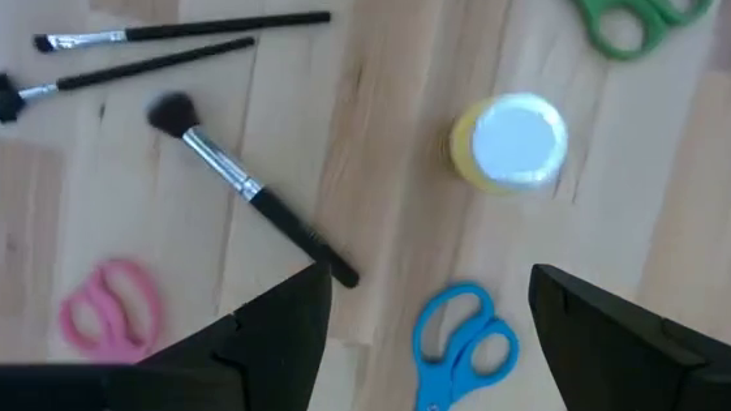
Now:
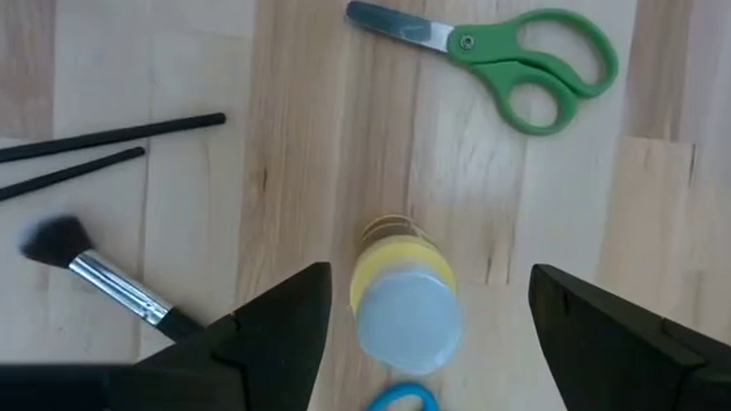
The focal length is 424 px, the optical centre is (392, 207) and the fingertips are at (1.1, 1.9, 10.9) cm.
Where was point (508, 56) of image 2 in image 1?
out of view
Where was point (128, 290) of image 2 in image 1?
[228, 164]
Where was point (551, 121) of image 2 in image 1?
[637, 47]
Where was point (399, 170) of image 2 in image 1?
[484, 82]
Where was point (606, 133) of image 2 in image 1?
[690, 64]
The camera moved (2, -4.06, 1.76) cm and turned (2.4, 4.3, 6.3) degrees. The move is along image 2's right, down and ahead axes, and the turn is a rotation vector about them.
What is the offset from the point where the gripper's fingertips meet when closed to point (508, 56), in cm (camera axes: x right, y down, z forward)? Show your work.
Same point in image 1: out of view, so can't triangulate
Depth ≈ 19.2 cm
Right of the camera = (x - centre x) × depth / focal length = (508 - 392) × 19.2 / 424 = 5.3 cm
Down from the camera = (y - centre y) × depth / focal length = (56 - 207) × 19.2 / 424 = -6.8 cm
Offset = (right, down, depth) - fingertips = (5.3, -6.8, 19.2) - (1.1, 1.9, 10.9) = (4.2, -8.7, 8.3) cm
Between the fingers? no
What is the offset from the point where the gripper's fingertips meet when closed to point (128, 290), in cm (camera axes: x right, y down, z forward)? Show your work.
Same point in image 1: (228, 164)
Lens distortion: small
Without the rotation = (228, 164) rotated by (-2.4, -4.3, -6.3) degrees = (188, 201)
Shift in y = 201 - 290 = -89 px
Pixels from centre = 201 - 207 = -6 px
Depth = (focal length × move down - pixels from centre × move ahead) / shift = (424 × (-4.06) - (-6) × 1.76) / (-89) = (-1721.44 - (-10.56)) / (-89) = -1710.88 / (-89) = 19.2 cm
Right of the camera ≈ -12.1 cm
Down from the camera ≈ 3.8 cm
Offset = (right, down, depth) - fingertips = (-12.1, 3.8, 19.2) - (1.1, 1.9, 10.9) = (-13.2, 1.9, 8.3) cm
Between the fingers? no
